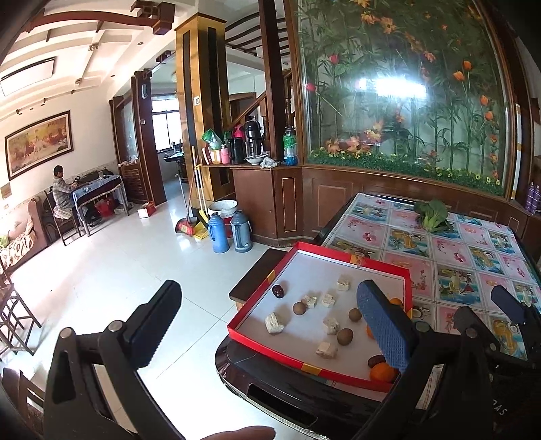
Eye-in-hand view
Operator: Please tell me whether the surface at (343, 302) or the oranges located at (382, 372) is farther from the camera.
Robot: The surface at (343, 302)
